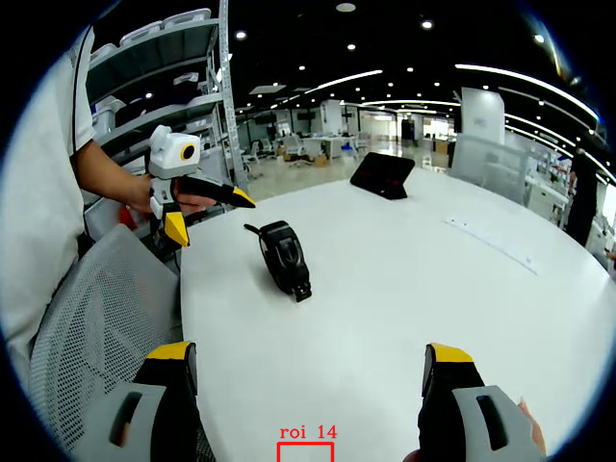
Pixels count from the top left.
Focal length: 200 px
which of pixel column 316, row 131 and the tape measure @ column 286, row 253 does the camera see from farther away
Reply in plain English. Pixel column 316, row 131 lies farther out.
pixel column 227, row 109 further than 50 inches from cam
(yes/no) No
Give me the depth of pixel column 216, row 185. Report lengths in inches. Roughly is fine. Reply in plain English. Close to 12 inches.
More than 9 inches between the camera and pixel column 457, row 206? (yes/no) Yes
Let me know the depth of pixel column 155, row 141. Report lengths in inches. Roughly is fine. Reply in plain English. Its depth is about 8 inches.
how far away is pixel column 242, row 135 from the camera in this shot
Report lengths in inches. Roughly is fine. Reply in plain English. Roughly 193 inches from the viewpoint.
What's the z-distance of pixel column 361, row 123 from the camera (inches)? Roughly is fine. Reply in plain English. Approximately 194 inches.
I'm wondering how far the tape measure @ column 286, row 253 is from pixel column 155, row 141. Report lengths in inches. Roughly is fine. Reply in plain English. Close to 10 inches.
